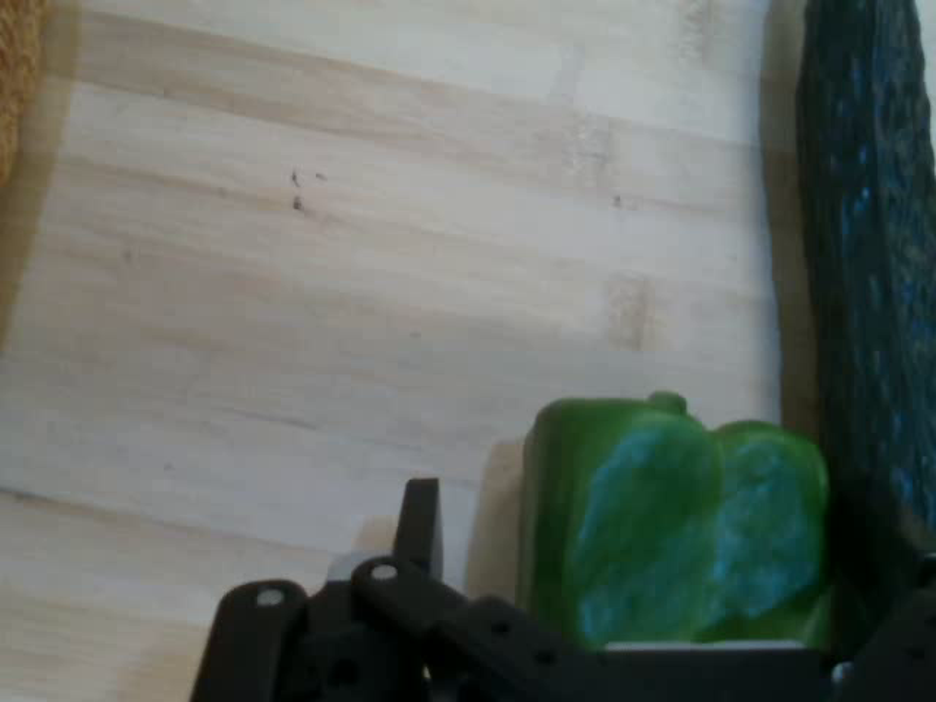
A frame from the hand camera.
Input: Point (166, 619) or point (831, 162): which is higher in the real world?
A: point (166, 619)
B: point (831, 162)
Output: B
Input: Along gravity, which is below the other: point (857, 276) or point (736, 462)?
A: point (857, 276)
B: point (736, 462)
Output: A
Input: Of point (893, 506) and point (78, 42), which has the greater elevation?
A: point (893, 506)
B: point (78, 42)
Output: A
